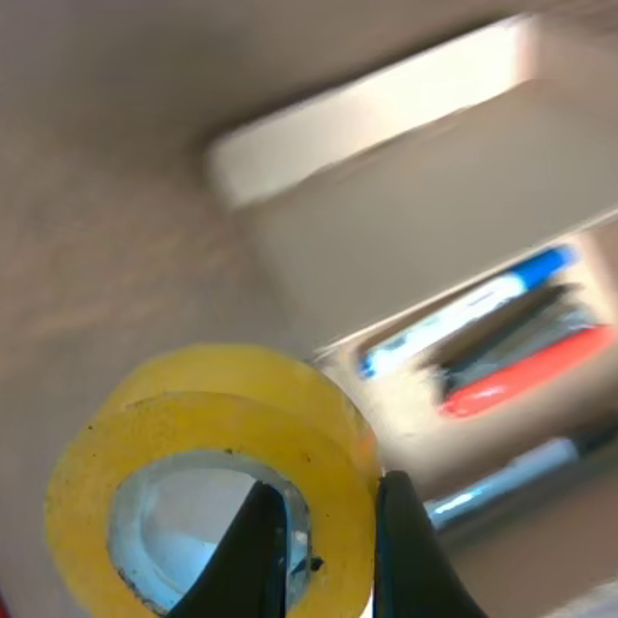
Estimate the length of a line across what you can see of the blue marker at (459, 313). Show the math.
Physical size ≈ 14.2 cm
Edge pixels: (361, 370), (571, 249)
Apparent size = √((571 - 361)² + (370 - 249)²) = 242 px
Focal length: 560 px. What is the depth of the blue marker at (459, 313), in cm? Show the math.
Distance from the camera = focal length · physical size / apparent size = 560 · 14.2 / 242 = 32.9 cm
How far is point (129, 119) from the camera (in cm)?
32.1
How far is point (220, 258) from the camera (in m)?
0.321
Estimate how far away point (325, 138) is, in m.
0.322
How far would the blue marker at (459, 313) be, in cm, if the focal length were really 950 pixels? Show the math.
Distance from the camera = focal length · physical size / apparent size = 950 · 14.2 / 242 = 55.7 cm
